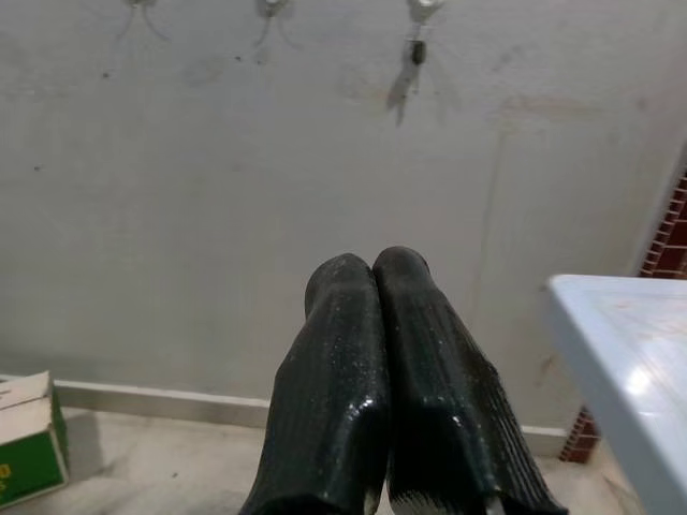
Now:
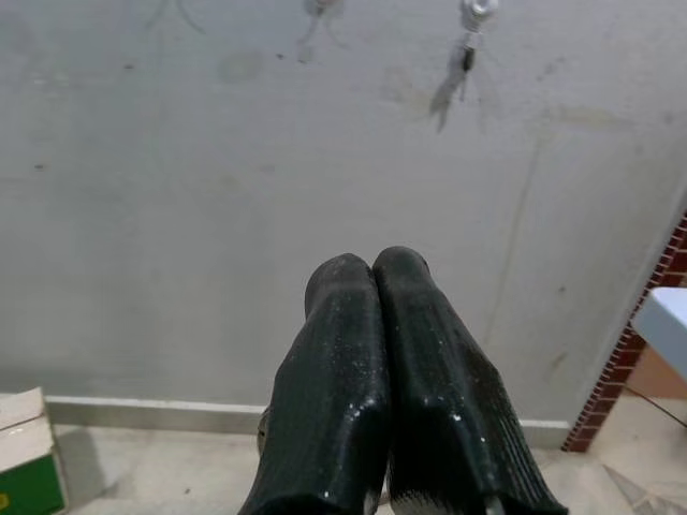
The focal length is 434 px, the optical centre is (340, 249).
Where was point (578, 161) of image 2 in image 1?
[547, 153]
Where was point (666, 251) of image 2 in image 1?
[652, 247]
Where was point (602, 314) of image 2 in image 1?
hidden
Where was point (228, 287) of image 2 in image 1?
[208, 280]
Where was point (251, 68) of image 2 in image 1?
[214, 71]
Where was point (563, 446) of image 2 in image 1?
[560, 455]
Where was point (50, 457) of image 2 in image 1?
[48, 433]
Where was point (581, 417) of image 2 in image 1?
[576, 425]
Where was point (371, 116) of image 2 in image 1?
[330, 113]
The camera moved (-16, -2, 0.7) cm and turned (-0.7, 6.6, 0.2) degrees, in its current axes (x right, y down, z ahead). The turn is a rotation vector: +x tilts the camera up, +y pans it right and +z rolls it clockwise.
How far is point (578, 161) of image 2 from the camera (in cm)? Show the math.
Match in image 1: (547, 153)
Lens distortion: small
Corrected for the turn = (547, 153) rotated by (0.7, -6.6, -0.2) degrees = (489, 151)
Shift in x = 489 - 578 = -89 px
Pixels from centre = 489 - 340 = 149 px
Depth = (focal length * move right - pixels from centre * move ahead) / shift = (434 * (-16) - 149 * 0.7) / (-89) = (-6944 - 104.3) / (-89) = -7048.3 / (-89) = 79.2 cm
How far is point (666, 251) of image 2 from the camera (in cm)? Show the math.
Match in image 1: (652, 247)
Lens distortion: small
Corrected for the turn = (652, 247) rotated by (0.7, -6.6, -0.2) degrees = (582, 241)
Shift in x = 582 - 666 = -84 px
Pixels from centre = 582 - 340 = 242 px
Depth = (focal length * move right - pixels from centre * move ahead) / shift = (434 * (-16) - 242 * 0.7) / (-84) = (-6944 - 169.4) / (-84) = -7113.4 / (-84) = 84.7 cm
